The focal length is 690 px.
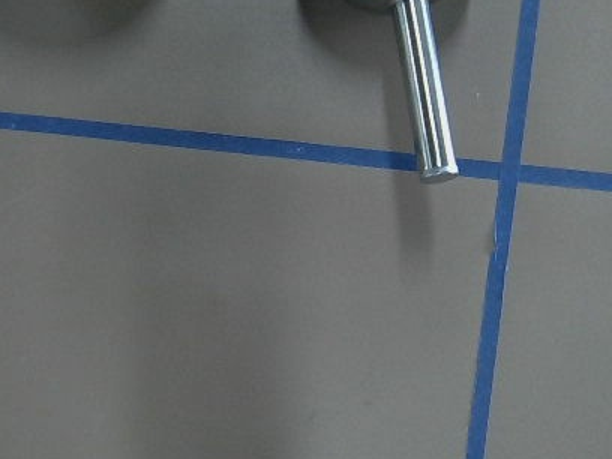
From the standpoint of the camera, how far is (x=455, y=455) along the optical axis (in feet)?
1.264

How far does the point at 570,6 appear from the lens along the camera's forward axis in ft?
1.308

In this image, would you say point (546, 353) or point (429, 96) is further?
point (546, 353)

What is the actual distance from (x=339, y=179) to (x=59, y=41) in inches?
7.24

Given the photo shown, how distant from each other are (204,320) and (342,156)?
122 mm

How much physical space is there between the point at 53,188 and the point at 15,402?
0.128 meters

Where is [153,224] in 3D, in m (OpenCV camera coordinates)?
(-0.088, -0.003, 0.400)

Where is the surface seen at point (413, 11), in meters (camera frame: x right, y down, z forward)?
(0.053, -0.108, 0.353)

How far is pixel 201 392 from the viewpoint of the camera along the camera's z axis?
39.3 cm

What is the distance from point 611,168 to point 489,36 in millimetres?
99

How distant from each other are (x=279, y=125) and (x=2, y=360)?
0.213 meters

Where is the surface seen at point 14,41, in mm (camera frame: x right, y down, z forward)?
(-172, -111, 410)

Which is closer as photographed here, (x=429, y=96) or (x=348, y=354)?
(x=429, y=96)

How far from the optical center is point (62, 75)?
408 millimetres

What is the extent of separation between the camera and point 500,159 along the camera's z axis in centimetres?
39.5

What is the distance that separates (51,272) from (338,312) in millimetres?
169

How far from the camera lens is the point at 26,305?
1.312ft

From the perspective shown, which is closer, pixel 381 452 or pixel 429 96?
pixel 429 96

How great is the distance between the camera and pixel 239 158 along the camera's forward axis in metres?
0.401

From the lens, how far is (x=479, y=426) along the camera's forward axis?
386 millimetres

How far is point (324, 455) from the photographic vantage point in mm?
388
